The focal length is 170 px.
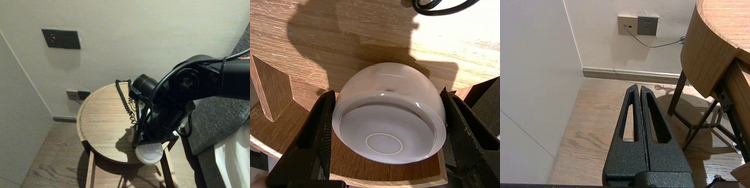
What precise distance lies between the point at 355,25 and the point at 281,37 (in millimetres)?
63

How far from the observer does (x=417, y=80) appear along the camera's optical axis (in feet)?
0.316

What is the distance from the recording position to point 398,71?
98 mm

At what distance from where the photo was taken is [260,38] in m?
0.137

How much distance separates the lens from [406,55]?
12.8cm

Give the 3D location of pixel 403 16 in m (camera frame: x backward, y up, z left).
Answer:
(-0.112, 0.051, -0.019)

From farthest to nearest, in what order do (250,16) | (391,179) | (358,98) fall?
(391,179) > (250,16) > (358,98)

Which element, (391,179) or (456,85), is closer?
(456,85)

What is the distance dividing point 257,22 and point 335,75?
73 mm

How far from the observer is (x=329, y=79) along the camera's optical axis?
15.8 centimetres

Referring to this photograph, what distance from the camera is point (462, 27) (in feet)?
0.351

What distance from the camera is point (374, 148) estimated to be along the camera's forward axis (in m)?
0.109

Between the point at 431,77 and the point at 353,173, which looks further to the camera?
the point at 353,173

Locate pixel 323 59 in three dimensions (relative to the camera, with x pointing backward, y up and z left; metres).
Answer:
(-0.145, 0.030, 0.045)

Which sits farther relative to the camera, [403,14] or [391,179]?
[391,179]

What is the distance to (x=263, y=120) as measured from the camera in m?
0.268

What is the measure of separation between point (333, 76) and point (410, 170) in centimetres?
20.2

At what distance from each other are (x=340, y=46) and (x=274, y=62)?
6.8 cm

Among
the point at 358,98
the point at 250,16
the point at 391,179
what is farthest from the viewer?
the point at 391,179

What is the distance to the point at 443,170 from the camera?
0.239m

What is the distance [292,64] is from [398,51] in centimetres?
9.7

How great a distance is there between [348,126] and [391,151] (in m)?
0.032

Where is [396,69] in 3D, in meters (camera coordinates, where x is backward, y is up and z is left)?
(-0.100, 0.014, -0.013)
